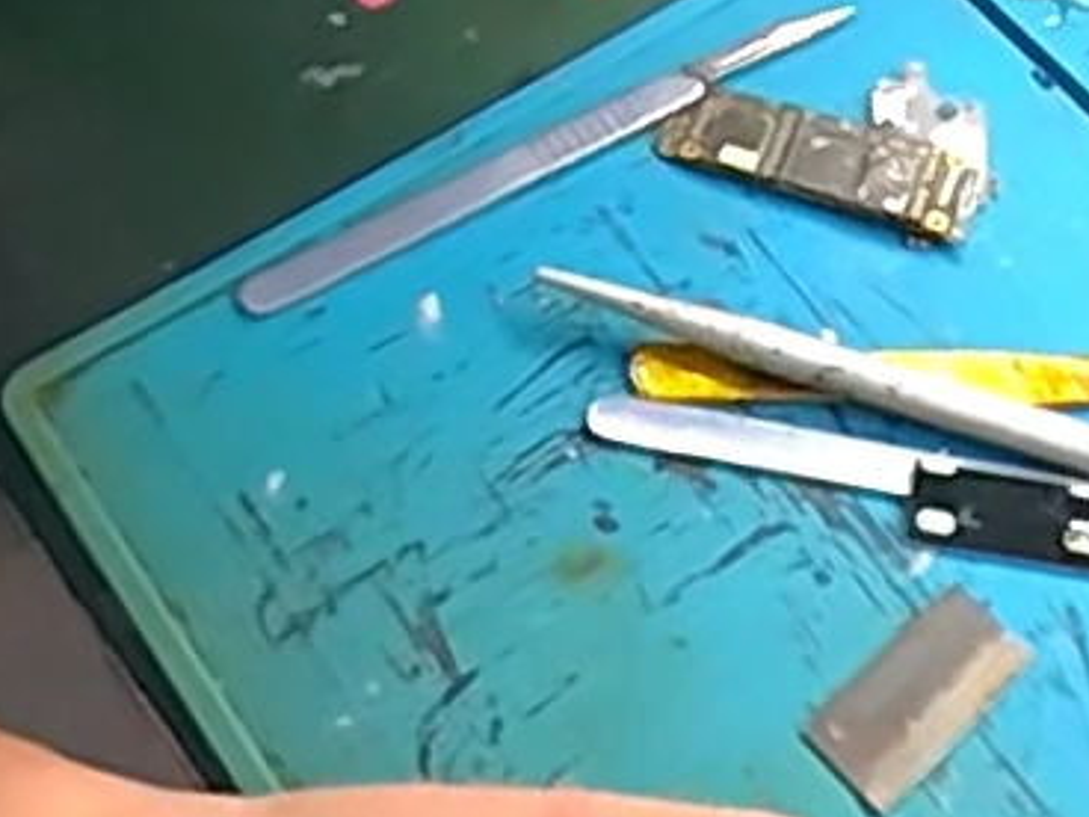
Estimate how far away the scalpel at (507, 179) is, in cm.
34.1
